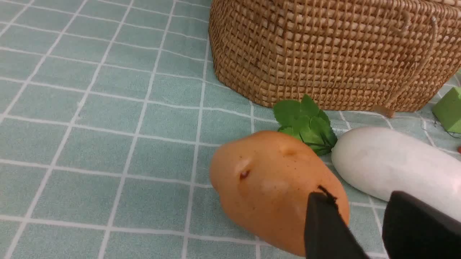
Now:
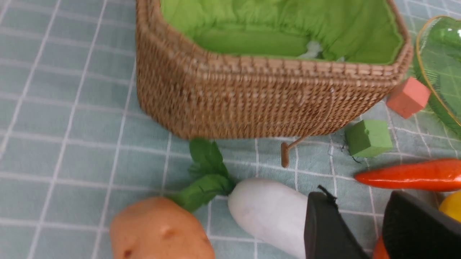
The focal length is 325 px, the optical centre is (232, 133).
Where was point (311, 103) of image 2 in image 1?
[408, 45]
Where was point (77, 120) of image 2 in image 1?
[157, 85]
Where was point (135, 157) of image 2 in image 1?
[219, 118]
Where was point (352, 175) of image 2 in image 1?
[454, 148]
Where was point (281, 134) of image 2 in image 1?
[368, 104]
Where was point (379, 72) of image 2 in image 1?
out of view
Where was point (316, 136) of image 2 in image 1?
[403, 113]
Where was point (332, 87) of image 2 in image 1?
[433, 16]
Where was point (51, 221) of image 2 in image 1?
[136, 174]
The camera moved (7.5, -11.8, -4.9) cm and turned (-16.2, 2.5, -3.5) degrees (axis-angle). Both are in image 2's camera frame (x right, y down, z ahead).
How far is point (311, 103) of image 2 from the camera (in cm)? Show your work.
Match in image 1: (408, 45)
Lens distortion: small
Corrected for the turn = (408, 45) rotated by (16.2, -2.5, 3.5) degrees = (419, -49)
Disparity in y = -49 − 103 = -152 px
Pixels from centre = -49 − 133 = -182 px
Depth = (focal length × move down − pixels from centre × move ahead) ÷ disparity = (325 × (-11.8) − (-182) × (-4.9)) ÷ (-152) = (-3835 − 891.8) ÷ (-152) = -4726.8 ÷ (-152) = 31.1 cm
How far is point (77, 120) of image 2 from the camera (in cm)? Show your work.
Match in image 1: (157, 85)
Lens distortion: small
Corrected for the turn = (157, 85) rotated by (16.2, -2.5, 3.5) degrees = (141, -23)
Disparity in y = -23 − 120 = -143 px
Pixels from centre = -23 − 133 = -156 px
Depth = (focal length × move down − pixels from centre × move ahead) ÷ disparity = (325 × (-11.8) − (-156) × (-4.9)) ÷ (-143) = (-3835 − 764.4) ÷ (-143) = -4599.4 ÷ (-143) = 32.2 cm
